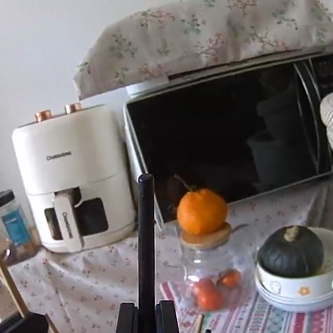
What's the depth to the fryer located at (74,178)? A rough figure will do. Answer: Close to 70 centimeters.
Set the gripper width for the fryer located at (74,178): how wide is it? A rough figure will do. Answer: About 23 centimeters, judging by the image.
